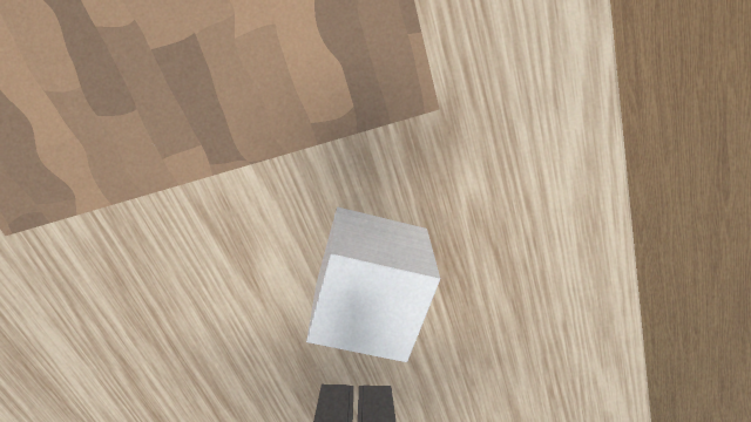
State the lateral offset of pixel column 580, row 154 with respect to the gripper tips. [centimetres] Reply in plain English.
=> The left/right gap between the gripper fingers and pixel column 580, row 154 measures 10.7 centimetres to the right.
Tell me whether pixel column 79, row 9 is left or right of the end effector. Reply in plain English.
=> The side of the gripper that pixel column 79, row 9 is on is the left.
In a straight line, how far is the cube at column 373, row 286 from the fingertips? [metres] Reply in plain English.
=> The gap from the gripper tips to the cube at column 373, row 286 is around 0.091 metres.
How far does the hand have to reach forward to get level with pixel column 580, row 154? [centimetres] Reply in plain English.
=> To be level with pixel column 580, row 154, the gripper must still advance 13.8 centimetres.
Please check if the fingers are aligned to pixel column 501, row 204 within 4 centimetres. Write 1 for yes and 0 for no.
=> 0
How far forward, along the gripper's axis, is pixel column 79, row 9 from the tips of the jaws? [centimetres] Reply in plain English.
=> Ignoring sideways offset, pixel column 79, row 9 is ahead of the fingertips along the tool axis by 13.6 centimetres.
